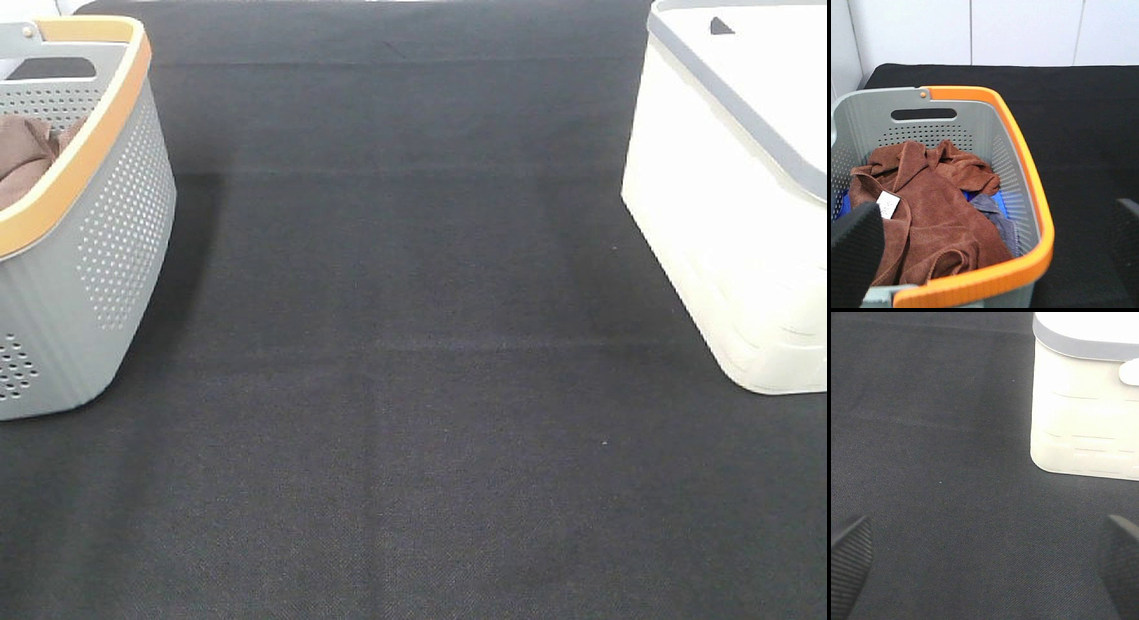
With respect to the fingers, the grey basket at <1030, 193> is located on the right.
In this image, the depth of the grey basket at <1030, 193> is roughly 355 mm.
